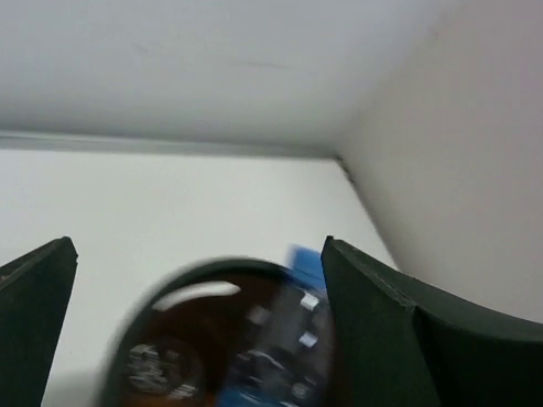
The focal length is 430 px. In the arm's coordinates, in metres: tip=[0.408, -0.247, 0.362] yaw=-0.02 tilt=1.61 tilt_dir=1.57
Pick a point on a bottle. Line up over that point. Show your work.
Bottle: at (270, 398)
Where the gripper would land: (114, 364)
Gap right in the picture ≈ 0.111 m
Gap up in the picture ≈ 0.005 m, ignoring height (the point only appears below the landing spot because of the viewpoint)
Picture right, in the arm's axes = (cos(yaw), sin(yaw)) = (cos(-0.02), sin(-0.02)) = (1.000, -0.020)
Picture up, in the arm's axes = (-sin(yaw), cos(yaw)) = (0.020, 1.000)
Move = gap right × picture right + gap up × picture up = 0.111 × (1.000, -0.020) + 0.005 × (0.020, 1.000) = (0.111, 0.003) m
Target = tip + move = (0.408, -0.247) + (0.111, 0.003) = (0.519, -0.244) m
Distance to move = √(0.111² + 0.003²) = 0.111 m
Lined up before the move (within 0.02 m)? 0.111 ≥ 0.02, so no
